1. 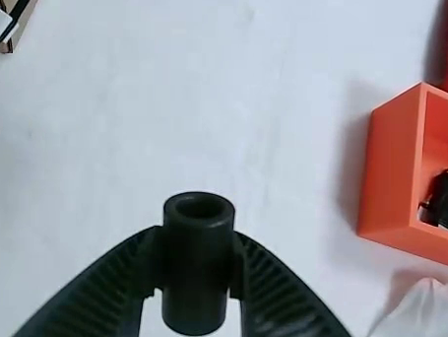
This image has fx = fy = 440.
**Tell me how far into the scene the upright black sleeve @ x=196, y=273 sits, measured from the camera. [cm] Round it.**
The depth is 12 cm.

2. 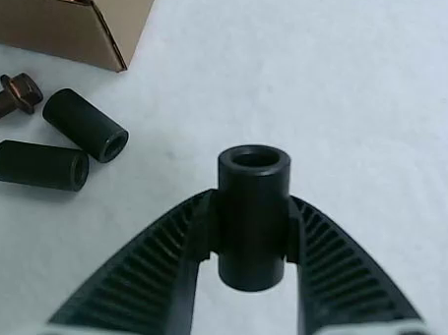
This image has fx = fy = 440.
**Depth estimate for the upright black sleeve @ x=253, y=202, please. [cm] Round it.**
Roughly 12 cm.

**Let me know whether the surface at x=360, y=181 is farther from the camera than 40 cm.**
nope

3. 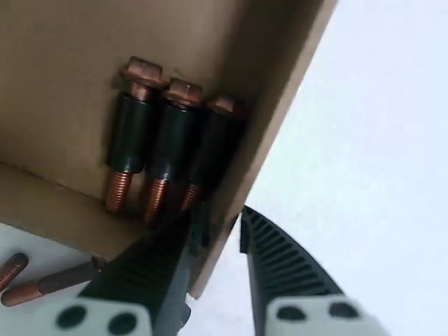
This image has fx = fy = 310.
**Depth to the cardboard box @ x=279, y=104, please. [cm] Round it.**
The camera is 11 cm from the cardboard box @ x=279, y=104.

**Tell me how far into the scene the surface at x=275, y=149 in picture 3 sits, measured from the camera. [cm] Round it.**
That's 16 cm.

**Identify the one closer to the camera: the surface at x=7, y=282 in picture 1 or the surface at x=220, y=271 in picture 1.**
The surface at x=220, y=271 in picture 1, by the look of it.

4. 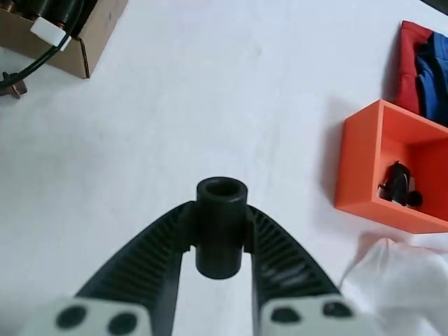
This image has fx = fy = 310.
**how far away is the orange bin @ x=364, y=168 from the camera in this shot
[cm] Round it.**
Estimated at 28 cm.

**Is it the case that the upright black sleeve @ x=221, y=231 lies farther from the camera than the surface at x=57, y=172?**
nope

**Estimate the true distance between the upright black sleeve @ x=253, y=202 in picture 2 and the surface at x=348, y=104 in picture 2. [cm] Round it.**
roughly 11 cm

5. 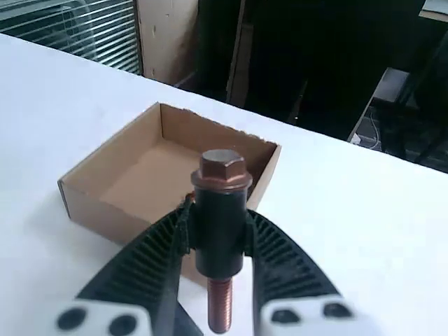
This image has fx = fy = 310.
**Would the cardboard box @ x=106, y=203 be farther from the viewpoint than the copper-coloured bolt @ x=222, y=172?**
yep

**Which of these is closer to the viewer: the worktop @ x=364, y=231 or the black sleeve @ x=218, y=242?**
The black sleeve is in front.

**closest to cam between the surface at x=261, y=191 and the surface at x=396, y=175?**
The surface at x=261, y=191, by the look of it.

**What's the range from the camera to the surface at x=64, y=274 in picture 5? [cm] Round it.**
Roughly 26 cm.

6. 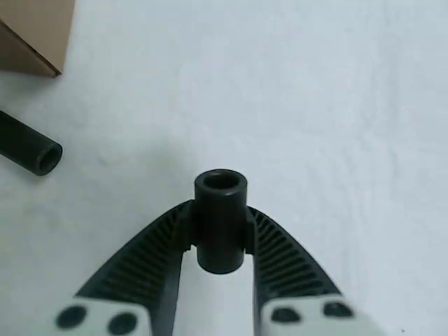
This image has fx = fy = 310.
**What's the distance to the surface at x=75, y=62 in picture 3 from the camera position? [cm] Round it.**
Maybe 15 cm.

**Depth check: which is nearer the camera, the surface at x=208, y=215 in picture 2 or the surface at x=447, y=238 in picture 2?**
That would be the surface at x=208, y=215 in picture 2.

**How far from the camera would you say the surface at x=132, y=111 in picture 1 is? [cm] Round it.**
The depth is 28 cm.

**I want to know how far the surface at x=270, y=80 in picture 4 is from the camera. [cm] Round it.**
The surface at x=270, y=80 in picture 4 sits about 32 cm away.

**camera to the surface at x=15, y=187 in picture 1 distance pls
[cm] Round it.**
Around 24 cm.

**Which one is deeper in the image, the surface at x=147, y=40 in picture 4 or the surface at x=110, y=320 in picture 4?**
The surface at x=147, y=40 in picture 4 is farther.

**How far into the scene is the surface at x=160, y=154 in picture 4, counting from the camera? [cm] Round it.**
I'd estimate 27 cm.

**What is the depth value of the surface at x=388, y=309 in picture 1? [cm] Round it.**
It's roughly 30 cm from the lens.

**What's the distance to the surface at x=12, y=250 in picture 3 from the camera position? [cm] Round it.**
About 18 cm from the camera.

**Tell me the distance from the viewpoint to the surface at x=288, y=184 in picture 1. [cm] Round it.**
Close to 30 cm.

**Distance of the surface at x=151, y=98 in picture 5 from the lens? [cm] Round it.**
Depth: 46 cm.

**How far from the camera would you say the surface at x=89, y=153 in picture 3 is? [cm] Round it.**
16 cm.

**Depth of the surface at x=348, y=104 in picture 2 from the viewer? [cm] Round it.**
21 cm from the camera.

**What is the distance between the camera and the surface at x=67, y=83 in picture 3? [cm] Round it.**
Around 15 cm.

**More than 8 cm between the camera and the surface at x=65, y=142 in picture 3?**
yep

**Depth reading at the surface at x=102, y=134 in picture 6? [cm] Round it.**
Depth: 17 cm.

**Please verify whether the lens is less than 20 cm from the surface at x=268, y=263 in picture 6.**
yep

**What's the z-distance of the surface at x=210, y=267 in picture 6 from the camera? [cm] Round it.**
13 cm, roughly.

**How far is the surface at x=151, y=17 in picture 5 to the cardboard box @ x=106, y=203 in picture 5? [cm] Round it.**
Somewhere around 95 cm.

